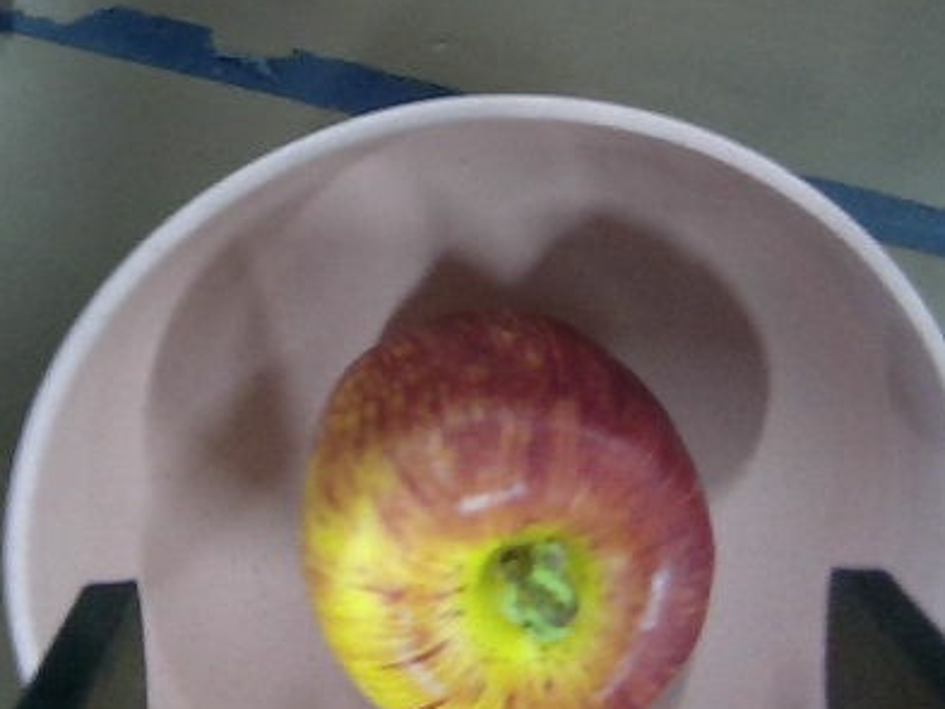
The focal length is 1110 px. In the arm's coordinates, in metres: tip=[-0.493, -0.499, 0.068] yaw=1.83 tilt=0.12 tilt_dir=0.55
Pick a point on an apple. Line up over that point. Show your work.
Apple: at (508, 563)
Going straight down, the gripper lands at: (466, 559)
Offset right in the picture ~ 0.007 m
Offset up in the picture ~ -0.002 m
Picture right, in the arm's axes = (cos(yaw), sin(yaw)) = (cos(1.83), sin(1.83)) = (-0.256, 0.967)
Picture up, in the arm's axes = (-sin(yaw), cos(yaw)) = (-0.967, -0.256)
Move = offset right * picture right + offset up * picture up = 0.007 * (-0.256, 0.967) + (-0.002) * (-0.967, -0.256) = (0.000, 0.007) m
Goal = tip + move = (-0.493, -0.499) + (0.000, 0.007) = (-0.493, -0.492) m
Distance to move = sqrt(0.000**2 + 0.007**2) = 0.007 m
Lined up already (within 0.02 m)? 0.007 < 0.02, so yes
